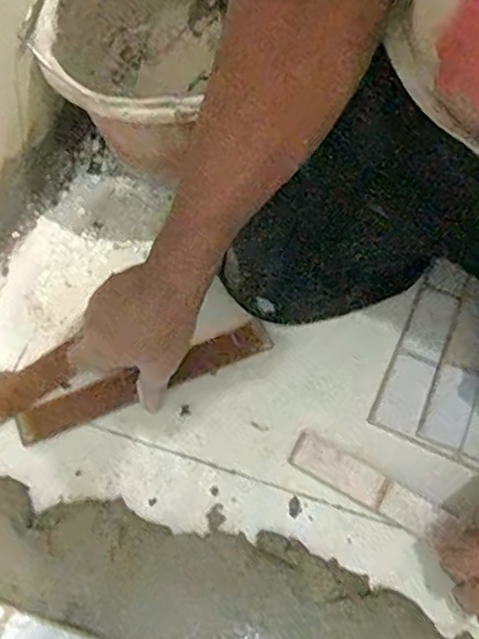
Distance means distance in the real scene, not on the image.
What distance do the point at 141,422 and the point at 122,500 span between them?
72mm

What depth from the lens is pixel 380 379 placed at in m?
0.581

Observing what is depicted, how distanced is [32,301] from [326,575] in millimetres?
385

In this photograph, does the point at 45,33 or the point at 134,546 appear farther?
the point at 45,33

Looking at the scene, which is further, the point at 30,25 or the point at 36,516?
the point at 30,25

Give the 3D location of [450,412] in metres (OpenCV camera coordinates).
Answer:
(0.195, 0.086, 0.558)

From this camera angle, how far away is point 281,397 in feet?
1.879

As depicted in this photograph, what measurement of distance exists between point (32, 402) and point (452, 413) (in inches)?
15.32

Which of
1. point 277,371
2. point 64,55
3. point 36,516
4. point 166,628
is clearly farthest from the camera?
point 64,55

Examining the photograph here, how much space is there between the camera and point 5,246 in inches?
25.22

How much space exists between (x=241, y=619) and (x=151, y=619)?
0.070 metres

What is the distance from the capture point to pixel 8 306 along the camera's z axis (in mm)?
615

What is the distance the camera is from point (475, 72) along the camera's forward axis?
33.5 centimetres

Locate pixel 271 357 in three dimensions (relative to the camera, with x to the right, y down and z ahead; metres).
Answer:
(0.031, 0.038, 0.588)

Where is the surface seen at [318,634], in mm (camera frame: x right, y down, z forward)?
(61, 243, 463)

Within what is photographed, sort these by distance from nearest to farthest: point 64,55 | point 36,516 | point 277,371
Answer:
point 36,516
point 277,371
point 64,55

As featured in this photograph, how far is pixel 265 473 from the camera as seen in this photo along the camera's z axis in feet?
1.772

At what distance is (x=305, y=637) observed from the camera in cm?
46.1

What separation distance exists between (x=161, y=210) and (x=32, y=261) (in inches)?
5.84

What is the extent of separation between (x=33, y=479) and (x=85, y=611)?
0.409 ft

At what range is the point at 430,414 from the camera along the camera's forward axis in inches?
22.06

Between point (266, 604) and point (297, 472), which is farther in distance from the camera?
point (297, 472)

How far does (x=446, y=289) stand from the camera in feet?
2.033
